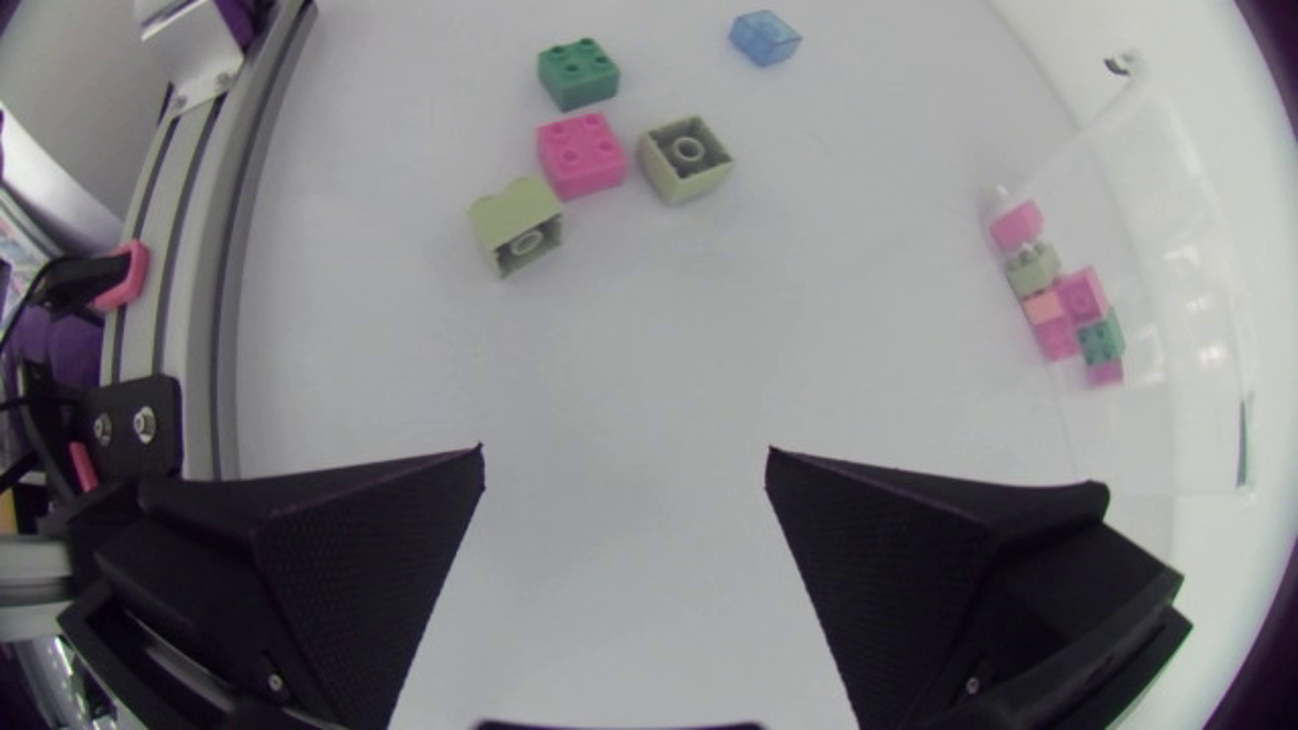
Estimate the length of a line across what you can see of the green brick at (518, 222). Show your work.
Real size ≈ 3.3 cm
Endpoints: (478, 245), (558, 200)
Apparent size = √((558 − 478)² + (245 − 200)²) = 92 px
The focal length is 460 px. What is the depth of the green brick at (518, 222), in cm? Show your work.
Depth = focal length × real size ÷ apparent size = 460 × 3.3 ÷ 92 = 16.5 cm
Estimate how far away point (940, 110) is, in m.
0.271
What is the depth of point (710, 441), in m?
0.181
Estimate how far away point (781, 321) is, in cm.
19.9
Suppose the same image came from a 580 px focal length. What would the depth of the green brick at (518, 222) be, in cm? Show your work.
Depth = focal length × real size ÷ apparent size = 580 × 3.3 ÷ 92 = 20.8 cm
